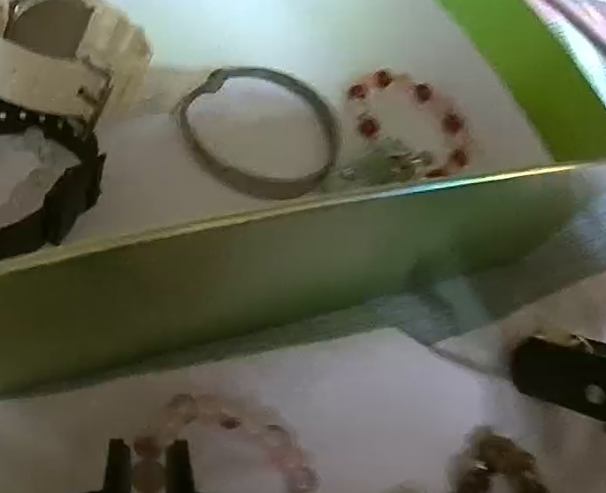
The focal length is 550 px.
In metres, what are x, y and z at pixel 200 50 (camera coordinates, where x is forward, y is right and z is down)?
(0.214, -0.038, -0.082)

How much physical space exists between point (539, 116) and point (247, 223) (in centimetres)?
15.5

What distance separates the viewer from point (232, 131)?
0.196 meters

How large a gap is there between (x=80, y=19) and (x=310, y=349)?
0.141 metres

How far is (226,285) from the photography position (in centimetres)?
11.7

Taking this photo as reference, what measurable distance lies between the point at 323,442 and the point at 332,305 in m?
0.041

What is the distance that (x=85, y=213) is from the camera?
0.529 ft

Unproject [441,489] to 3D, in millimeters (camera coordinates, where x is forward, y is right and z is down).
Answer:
(157, 48, 73)

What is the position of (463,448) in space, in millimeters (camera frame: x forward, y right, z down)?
(165, 56, 62)

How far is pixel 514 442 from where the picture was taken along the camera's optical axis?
0.173 m

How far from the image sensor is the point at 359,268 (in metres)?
0.143

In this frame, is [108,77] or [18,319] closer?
[18,319]

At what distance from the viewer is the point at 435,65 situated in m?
0.241

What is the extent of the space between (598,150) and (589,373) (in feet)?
0.254

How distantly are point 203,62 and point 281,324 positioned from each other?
4.49 inches

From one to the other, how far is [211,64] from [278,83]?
0.028 m

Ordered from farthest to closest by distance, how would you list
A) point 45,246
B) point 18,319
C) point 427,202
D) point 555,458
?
1. point 555,458
2. point 45,246
3. point 427,202
4. point 18,319

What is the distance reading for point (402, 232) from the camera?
0.130 metres

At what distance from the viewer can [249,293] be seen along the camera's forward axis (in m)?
0.127

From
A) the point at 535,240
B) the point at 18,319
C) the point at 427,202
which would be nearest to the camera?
the point at 18,319

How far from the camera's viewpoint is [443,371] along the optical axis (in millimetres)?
175

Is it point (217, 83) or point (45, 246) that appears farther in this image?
point (217, 83)

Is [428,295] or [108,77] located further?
[428,295]
